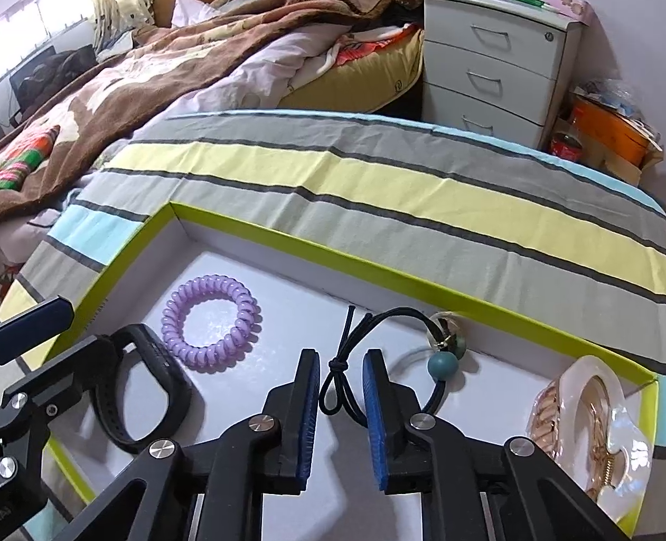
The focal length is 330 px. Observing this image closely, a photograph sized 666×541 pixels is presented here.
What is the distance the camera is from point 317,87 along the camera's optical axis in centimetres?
66.5

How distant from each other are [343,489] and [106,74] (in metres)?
1.47

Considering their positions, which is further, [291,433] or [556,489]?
[291,433]

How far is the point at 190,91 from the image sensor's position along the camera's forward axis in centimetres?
52.5

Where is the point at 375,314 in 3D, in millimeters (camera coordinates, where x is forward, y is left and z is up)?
(153, -20, -21)

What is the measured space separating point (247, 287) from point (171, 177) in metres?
0.15

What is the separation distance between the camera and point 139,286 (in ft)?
0.56

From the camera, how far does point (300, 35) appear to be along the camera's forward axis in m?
0.61

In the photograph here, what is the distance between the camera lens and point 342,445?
0.391 feet

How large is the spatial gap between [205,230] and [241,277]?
0.04m

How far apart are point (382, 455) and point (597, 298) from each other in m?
0.16

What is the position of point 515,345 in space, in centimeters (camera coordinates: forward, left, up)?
(12.0, -7.8, -3.2)

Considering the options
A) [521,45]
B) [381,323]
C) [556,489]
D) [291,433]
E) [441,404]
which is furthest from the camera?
[521,45]

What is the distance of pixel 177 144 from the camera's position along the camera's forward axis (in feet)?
0.95

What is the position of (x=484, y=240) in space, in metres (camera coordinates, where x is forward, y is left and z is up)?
(0.177, -0.089, 0.018)

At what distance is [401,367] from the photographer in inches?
5.37

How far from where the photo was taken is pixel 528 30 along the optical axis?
1.639 ft

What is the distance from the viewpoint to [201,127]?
301 mm

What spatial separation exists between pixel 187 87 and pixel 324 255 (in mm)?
636

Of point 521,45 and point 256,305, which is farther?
point 521,45

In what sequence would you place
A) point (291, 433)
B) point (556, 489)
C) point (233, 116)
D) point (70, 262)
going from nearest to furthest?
1. point (556, 489)
2. point (291, 433)
3. point (70, 262)
4. point (233, 116)

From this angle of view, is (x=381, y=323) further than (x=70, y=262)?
No

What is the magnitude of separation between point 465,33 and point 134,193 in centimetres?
84.0
